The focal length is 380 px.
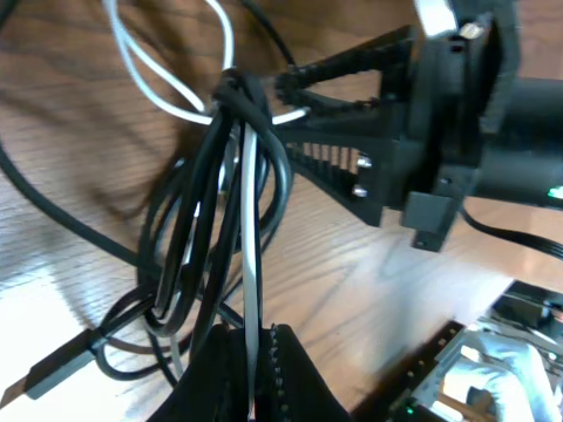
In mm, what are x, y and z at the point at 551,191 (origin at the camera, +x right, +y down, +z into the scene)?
(111, -8, 165)

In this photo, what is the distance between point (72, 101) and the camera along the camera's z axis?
0.167 meters

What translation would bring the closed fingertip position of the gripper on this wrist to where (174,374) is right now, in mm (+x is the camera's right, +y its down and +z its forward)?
(-61, 71, 144)

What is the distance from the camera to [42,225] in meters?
0.169

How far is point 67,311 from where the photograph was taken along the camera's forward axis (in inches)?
7.31

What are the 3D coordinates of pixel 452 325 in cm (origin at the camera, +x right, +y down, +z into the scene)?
(26.3, 17.8, 61.0)

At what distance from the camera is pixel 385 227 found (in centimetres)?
40.0

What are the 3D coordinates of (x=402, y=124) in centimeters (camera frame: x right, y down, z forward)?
(4.8, -3.4, 15.4)

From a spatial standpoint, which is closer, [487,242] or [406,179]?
[406,179]

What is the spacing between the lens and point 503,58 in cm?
13.6

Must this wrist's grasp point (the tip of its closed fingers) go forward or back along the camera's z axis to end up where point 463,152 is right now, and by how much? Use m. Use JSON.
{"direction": "forward", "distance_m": 0.049}

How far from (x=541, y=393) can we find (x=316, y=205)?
1.933m

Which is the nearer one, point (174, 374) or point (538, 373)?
point (174, 374)

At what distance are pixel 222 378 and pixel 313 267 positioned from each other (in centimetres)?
26.3

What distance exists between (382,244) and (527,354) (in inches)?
70.11

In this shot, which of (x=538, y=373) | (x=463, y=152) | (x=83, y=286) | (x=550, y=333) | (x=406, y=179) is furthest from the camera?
(x=550, y=333)

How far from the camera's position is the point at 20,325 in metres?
0.171

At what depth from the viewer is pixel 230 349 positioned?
3.19 inches

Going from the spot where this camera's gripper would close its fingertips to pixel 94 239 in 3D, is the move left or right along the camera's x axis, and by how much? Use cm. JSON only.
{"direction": "left", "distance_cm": 8.5}

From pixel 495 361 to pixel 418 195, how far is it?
6.344 feet

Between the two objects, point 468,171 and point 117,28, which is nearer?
point 468,171

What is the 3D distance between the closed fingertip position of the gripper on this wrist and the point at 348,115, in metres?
0.108

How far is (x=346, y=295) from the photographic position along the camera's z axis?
37.5 centimetres

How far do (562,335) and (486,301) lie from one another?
6.199 ft

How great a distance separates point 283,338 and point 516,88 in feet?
0.478

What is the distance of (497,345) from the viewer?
1.863m

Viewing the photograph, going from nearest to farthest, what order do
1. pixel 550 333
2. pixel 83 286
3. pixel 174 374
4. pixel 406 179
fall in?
pixel 406 179
pixel 83 286
pixel 174 374
pixel 550 333
